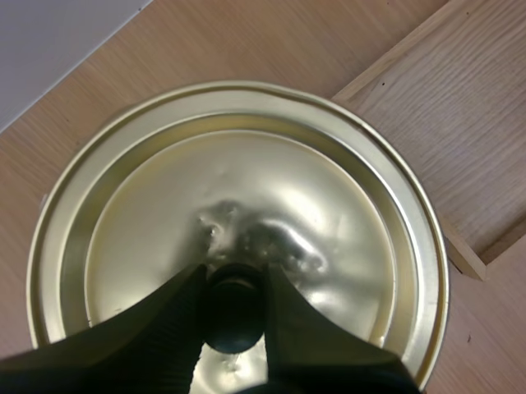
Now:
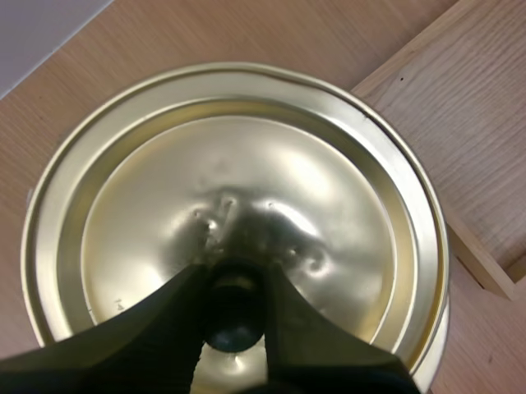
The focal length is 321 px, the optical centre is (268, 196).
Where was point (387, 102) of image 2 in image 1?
[370, 104]
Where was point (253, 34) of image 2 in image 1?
[252, 46]
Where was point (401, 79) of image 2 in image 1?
[382, 84]
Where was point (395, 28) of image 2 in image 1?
[378, 39]
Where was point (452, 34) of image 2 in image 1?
[428, 44]
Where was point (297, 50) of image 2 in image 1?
[290, 59]
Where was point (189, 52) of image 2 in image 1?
[196, 62]
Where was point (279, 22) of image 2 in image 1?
[274, 35]
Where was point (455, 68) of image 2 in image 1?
[431, 74]
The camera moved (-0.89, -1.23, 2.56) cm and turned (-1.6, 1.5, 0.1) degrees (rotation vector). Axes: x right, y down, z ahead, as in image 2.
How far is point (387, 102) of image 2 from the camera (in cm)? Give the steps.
Match in image 1: (370, 104)
Lens distortion: small
With the camera's turn undone = (370, 104) rotated by (1.6, -1.5, -0.1) degrees = (361, 95)
Parallax in x = 361 - 387 = -26 px
Pixels from centre = 361 - 268 = 93 px
Depth = (focal length * move right - pixels from centre * move ahead) / parallax = (321 * (-0.89) - 93 * 2.56) / (-26) = (-285.69 - 238.08) / (-26) = -523.77 / (-26) = 20.1 cm
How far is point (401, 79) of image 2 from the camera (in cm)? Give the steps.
Match in image 1: (382, 84)
Lens distortion: small
With the camera's turn undone = (382, 84) rotated by (1.6, -1.5, -0.1) degrees = (374, 75)
Parallax in x = 374 - 401 = -27 px
Pixels from centre = 374 - 268 = 106 px
Depth = (focal length * move right - pixels from centre * move ahead) / parallax = (321 * (-0.89) - 106 * 2.56) / (-27) = (-285.69 - 271.36) / (-27) = -557.05 / (-27) = 20.6 cm
